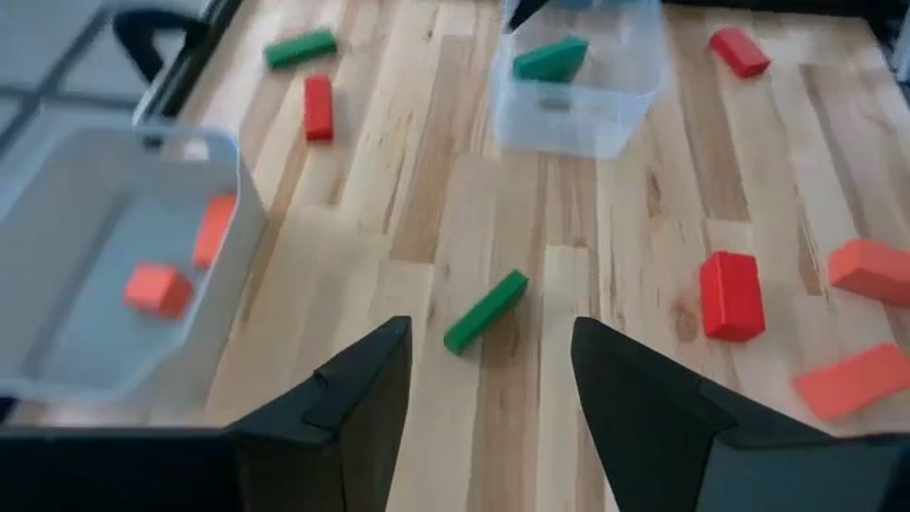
If a scanner bar swept this photo starting at its right side, which would it pass over later, the red block at pixel (728, 275) or the orange block at pixel (159, 289)? Return JSON. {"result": "the orange block"}
To centre the orange block at pixel (159, 289) in the shot, which way should the camera pan, left or right? Return JSON. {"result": "left"}
Taking x to grow rightward, would the offset dx = x_object - x_centre for the red block at pixel (728, 275) be negative or positive? Return JSON. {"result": "positive"}
